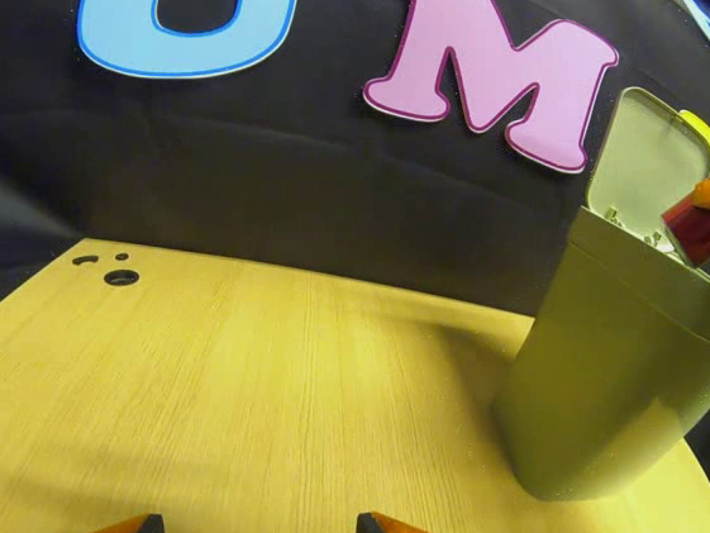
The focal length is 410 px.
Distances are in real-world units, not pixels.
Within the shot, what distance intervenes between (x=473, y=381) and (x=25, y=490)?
54.4 cm

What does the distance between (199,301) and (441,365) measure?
363mm

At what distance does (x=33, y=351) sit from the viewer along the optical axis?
34.8 centimetres

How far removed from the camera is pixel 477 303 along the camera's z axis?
75.8cm

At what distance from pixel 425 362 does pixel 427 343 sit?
55mm

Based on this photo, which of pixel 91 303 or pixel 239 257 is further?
pixel 239 257

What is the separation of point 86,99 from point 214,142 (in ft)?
0.689

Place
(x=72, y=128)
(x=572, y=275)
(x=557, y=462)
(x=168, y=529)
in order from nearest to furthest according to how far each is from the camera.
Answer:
(x=168, y=529)
(x=557, y=462)
(x=572, y=275)
(x=72, y=128)

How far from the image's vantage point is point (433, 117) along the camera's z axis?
534mm

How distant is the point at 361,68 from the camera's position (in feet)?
1.619

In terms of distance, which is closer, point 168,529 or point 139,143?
point 168,529

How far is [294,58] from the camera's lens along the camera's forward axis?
1.564ft

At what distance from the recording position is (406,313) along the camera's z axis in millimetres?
681

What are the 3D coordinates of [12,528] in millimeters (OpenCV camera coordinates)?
(-240, 208, 152)

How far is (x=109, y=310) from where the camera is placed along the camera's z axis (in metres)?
0.472

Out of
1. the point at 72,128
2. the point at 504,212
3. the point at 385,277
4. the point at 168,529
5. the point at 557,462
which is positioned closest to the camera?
the point at 168,529

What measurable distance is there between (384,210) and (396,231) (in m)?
0.047

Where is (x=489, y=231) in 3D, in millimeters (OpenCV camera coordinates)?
(225, -74, 653)

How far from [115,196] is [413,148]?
1.511 ft

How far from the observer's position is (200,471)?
0.279 metres

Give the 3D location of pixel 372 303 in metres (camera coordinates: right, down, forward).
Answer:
(0.031, 0.069, 0.687)

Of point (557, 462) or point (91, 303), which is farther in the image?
point (91, 303)

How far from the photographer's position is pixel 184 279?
606mm
